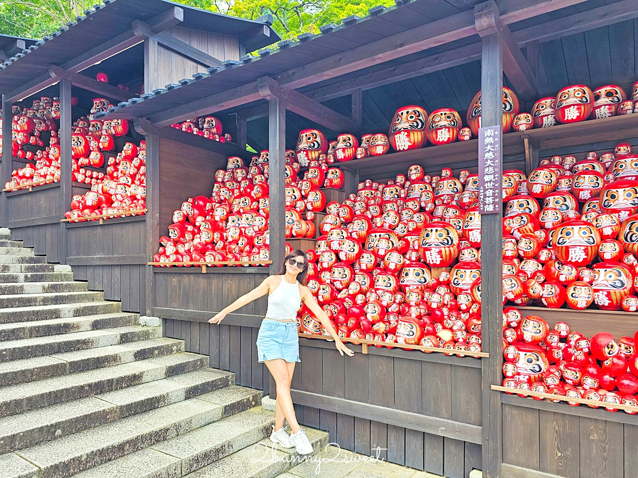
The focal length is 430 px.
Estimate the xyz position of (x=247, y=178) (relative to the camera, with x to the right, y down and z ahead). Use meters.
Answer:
(-1.09, -0.93, 6.66)

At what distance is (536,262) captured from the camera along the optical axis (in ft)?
12.9

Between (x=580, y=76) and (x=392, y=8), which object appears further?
(x=580, y=76)

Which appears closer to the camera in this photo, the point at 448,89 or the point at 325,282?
the point at 325,282

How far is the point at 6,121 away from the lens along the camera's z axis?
816cm

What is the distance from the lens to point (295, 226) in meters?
5.21

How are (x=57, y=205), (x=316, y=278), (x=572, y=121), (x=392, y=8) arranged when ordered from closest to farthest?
(x=392, y=8) < (x=572, y=121) < (x=316, y=278) < (x=57, y=205)

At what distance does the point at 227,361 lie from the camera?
5.40 m

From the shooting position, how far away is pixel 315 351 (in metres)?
4.60

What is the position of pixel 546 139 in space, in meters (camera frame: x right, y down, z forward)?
(2.38, -1.04, 4.55)

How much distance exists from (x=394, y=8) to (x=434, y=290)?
2580 mm

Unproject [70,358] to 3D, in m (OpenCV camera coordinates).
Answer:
(-2.66, 1.28, 4.66)

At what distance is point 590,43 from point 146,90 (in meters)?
5.79

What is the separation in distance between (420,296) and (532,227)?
122 centimetres

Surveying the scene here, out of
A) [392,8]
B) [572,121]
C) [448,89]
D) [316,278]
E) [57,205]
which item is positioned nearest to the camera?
[392,8]

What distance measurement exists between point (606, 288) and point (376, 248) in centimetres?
216

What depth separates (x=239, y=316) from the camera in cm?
521

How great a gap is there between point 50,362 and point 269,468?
249 cm

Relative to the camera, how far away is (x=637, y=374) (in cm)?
307

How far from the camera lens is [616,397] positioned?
300 cm

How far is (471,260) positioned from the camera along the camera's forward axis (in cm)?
421

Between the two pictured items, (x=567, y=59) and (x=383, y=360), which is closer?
(x=383, y=360)

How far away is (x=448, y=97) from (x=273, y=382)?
4.44 meters
